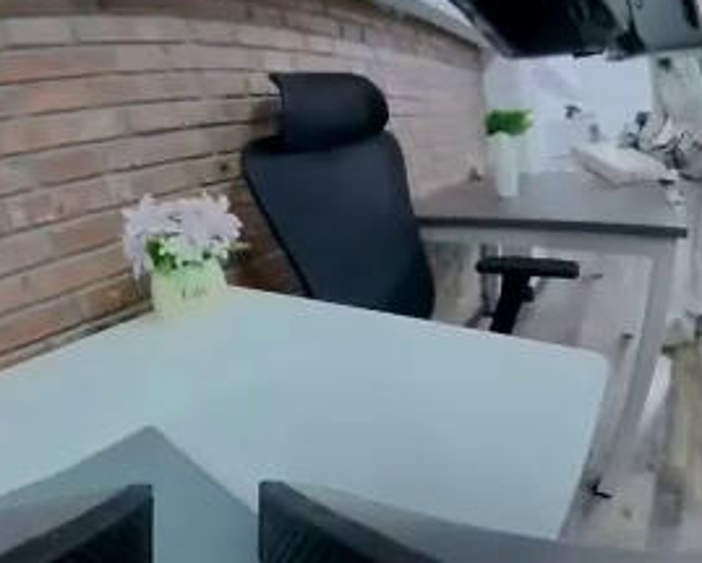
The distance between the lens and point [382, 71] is 1267 mm.
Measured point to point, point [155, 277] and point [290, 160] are 396 mm apart.
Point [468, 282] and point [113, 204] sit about 1756 mm from each other.
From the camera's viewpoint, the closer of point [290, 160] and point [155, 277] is point [155, 277].
